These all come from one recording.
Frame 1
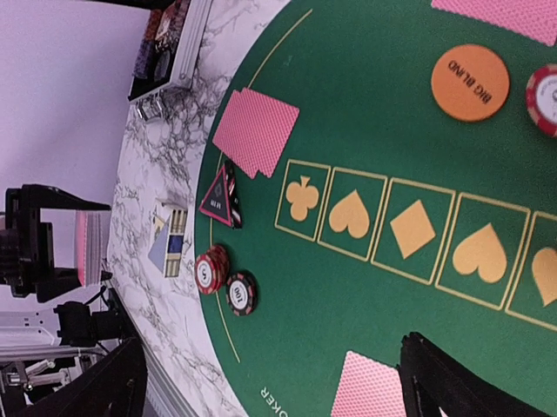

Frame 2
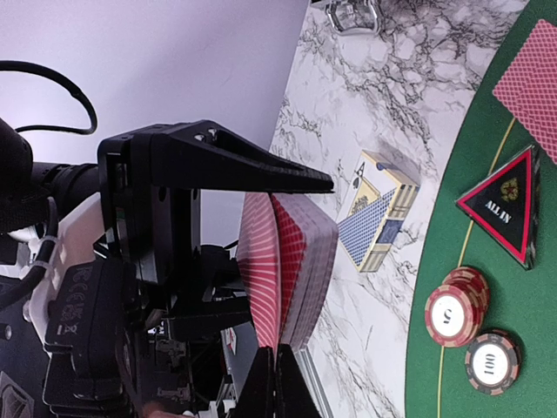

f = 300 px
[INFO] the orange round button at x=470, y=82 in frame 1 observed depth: 13.7cm.
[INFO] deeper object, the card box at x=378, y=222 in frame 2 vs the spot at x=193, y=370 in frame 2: The spot at x=193, y=370 in frame 2.
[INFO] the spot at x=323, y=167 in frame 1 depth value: 21.7cm.
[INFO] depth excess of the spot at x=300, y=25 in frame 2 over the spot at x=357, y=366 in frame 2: 22.8cm.
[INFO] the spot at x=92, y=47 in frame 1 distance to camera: 52.4cm.
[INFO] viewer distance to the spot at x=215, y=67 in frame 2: 50.5cm.
